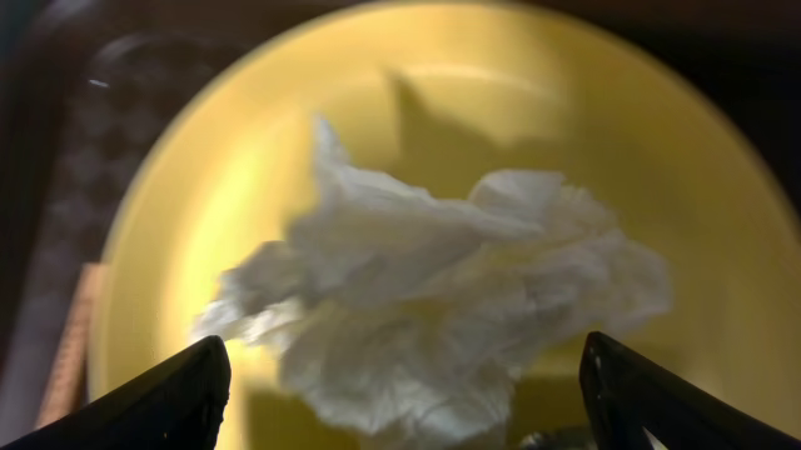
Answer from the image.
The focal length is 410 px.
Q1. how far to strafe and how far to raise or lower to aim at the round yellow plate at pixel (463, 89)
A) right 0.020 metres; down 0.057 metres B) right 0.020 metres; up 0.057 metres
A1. B) right 0.020 metres; up 0.057 metres

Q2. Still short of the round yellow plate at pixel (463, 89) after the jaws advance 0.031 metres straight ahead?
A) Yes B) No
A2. A) Yes

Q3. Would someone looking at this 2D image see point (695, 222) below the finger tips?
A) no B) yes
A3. A) no

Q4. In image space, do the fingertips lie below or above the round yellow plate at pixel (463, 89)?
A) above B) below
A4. B) below

